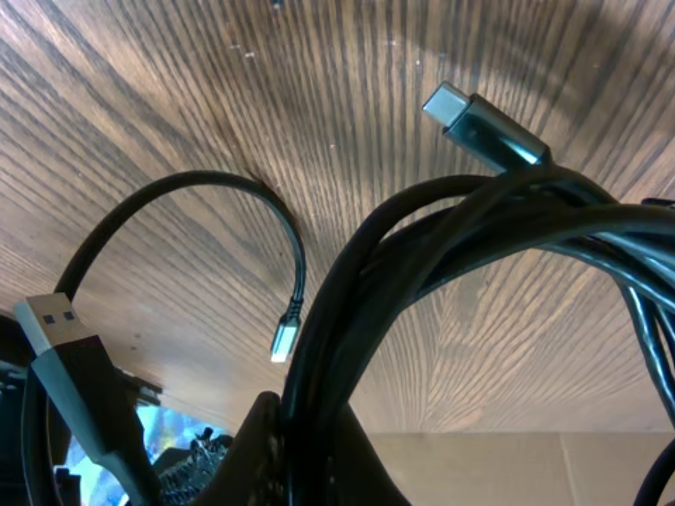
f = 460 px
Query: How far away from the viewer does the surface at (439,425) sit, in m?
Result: 0.729
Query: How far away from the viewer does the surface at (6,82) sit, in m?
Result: 0.126
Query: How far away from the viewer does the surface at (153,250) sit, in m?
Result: 0.217
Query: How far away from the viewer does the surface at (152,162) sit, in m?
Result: 0.158
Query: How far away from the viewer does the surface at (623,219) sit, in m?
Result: 0.088
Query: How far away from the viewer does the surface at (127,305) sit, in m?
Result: 0.279
